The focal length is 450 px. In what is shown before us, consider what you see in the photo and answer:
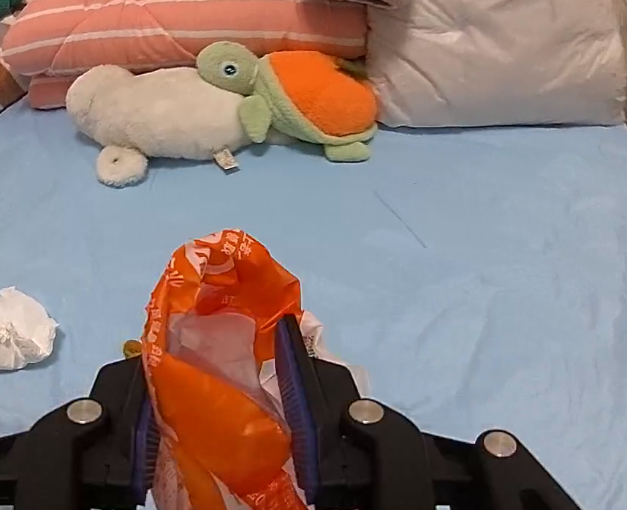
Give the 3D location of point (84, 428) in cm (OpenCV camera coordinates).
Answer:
(-4.0, 3.3, 7.0)

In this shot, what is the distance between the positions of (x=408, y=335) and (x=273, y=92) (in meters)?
0.336

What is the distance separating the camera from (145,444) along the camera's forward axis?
0.077m

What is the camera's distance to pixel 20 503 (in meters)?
0.050

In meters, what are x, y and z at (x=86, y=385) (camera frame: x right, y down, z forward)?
(-0.202, 0.124, 0.363)

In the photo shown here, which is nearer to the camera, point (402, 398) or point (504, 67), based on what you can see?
point (402, 398)

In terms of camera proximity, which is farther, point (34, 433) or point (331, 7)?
point (331, 7)

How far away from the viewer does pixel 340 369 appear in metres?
0.099

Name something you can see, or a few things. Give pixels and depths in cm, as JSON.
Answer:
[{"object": "crumpled white tissue", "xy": [9, 334], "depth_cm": 34.6}, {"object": "orange plastic bag", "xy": [224, 404], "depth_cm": 9.2}, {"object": "pink striped quilt", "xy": [180, 34], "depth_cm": 56.3}, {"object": "white pillow", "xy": [502, 38], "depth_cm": 52.4}, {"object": "white plush toy", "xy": [166, 118], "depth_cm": 52.2}]

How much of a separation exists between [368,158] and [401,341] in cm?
26.6

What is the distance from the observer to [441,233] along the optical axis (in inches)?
19.53

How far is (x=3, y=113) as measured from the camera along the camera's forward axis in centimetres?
70.0

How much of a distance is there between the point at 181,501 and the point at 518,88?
641mm

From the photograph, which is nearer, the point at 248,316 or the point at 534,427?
the point at 248,316

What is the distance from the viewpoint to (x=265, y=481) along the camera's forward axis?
0.093 metres

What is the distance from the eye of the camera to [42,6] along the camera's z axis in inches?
21.85

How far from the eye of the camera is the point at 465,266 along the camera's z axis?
1.528ft

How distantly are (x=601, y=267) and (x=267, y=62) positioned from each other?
0.495 m
